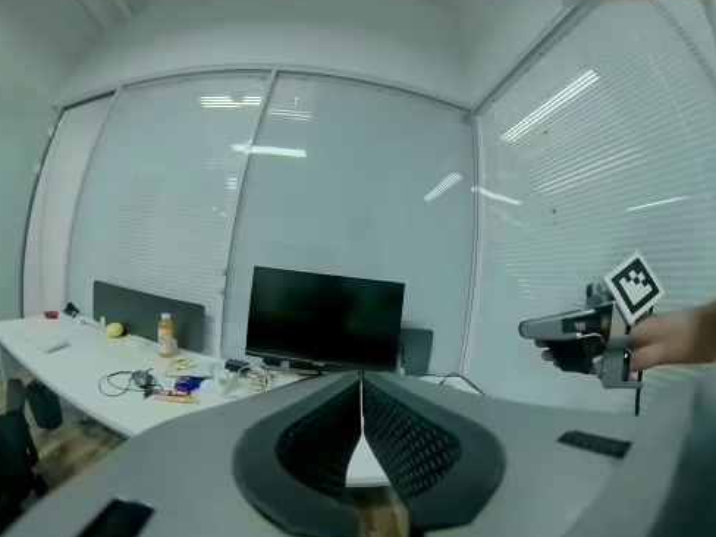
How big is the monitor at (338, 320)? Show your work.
Real size ≈ 60.1 cm
Endpoints: (250, 310), (399, 328)
Size in the image = √((399 - 250)² + (328 - 310)²) = 150 px
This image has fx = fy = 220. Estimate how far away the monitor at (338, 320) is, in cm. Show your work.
Depth = focal length · real size / size in the image = 220 · 60.1 / 150 = 88.1 cm
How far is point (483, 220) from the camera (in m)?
1.14
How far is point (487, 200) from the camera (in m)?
1.10
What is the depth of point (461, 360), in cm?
111.0
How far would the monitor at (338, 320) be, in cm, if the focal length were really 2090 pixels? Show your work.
Depth = focal length · real size / size in the image = 2090 · 60.1 / 150 = 837.4 cm
